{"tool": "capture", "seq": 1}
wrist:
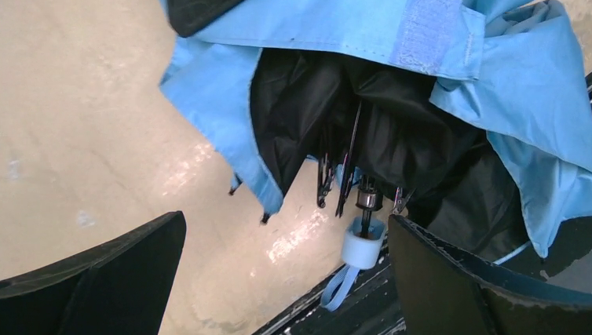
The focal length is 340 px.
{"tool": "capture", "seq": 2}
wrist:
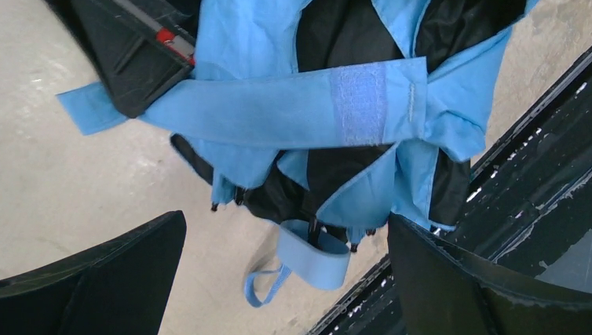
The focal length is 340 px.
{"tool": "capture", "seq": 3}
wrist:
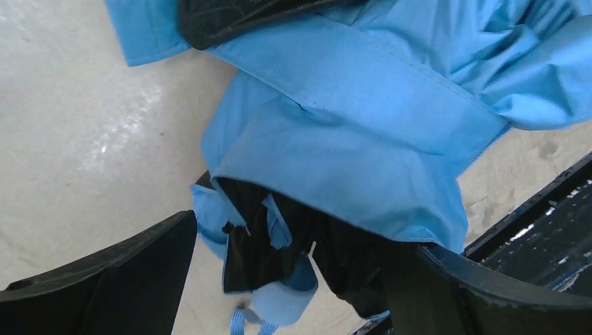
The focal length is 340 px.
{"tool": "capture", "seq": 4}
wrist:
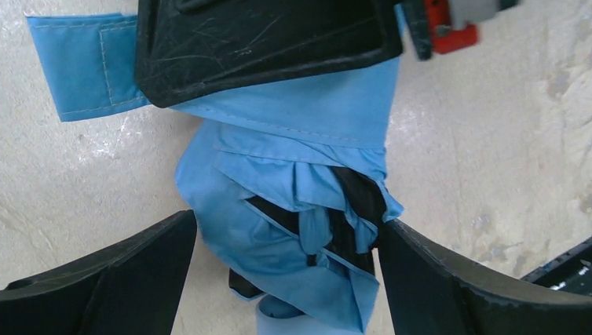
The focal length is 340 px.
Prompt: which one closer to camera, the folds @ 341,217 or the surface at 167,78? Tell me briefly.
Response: The closer one is the surface at 167,78.

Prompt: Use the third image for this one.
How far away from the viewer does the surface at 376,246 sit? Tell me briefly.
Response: The surface at 376,246 sits about 13.0 cm away.

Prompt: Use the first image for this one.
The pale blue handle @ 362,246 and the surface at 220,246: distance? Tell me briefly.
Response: I'd say 13.1 cm.

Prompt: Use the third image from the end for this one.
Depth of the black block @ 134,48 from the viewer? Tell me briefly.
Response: 15.8 cm from the camera.

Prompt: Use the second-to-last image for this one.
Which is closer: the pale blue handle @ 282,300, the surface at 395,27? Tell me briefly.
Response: The nearer one is the surface at 395,27.

